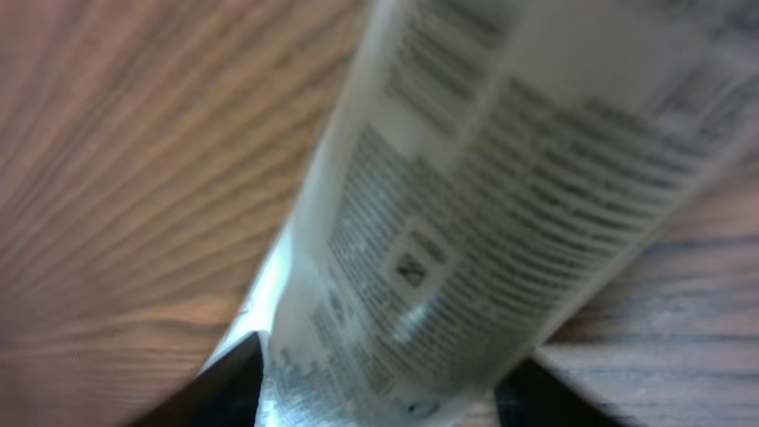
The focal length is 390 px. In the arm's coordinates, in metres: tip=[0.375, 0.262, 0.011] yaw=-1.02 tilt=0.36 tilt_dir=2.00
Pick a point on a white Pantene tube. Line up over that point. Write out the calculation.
White Pantene tube: at (541, 118)
Going straight down, the gripper lands at: (375, 353)
Offset right in the picture ≈ 0.029 m
Offset up in the picture ≈ 0.059 m
Picture right, in the arm's axes = (cos(yaw), sin(yaw)) = (cos(-1.02), sin(-1.02)) = (0.523, -0.852)
Picture up, in the arm's axes = (-sin(yaw), cos(yaw)) = (0.852, 0.523)
Move = offset right × picture right + offset up × picture up = 0.029 × (0.523, -0.852) + 0.059 × (0.852, 0.523) = (0.065, 0.006) m
Target = tip + move = (0.375, 0.262) + (0.065, 0.006) = (0.440, 0.268) m
Distance to move = √(0.065² + 0.006²) = 0.065 m
Lined up before moving (within 0.02 m)? 0.065 ≥ 0.02, so no
